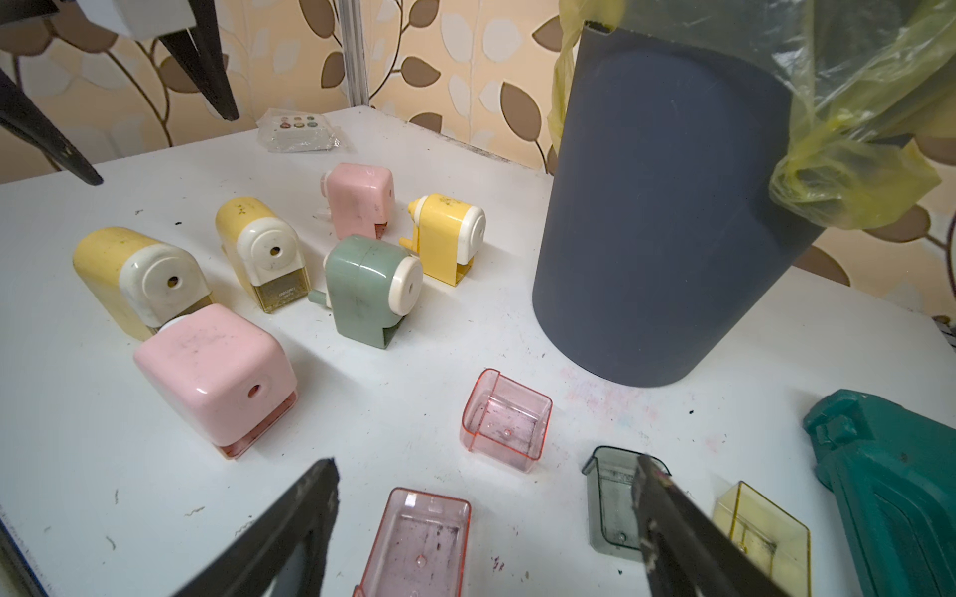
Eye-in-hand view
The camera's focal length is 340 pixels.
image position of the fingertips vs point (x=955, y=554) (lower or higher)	higher
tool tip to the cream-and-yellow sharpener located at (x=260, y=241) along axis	21.0 cm
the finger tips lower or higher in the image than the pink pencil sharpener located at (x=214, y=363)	lower
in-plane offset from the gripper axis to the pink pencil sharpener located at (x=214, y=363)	16.5 cm left / 3.7 cm down
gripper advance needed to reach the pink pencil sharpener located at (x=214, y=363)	9.8 cm
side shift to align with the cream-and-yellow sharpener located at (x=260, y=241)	19.6 cm left
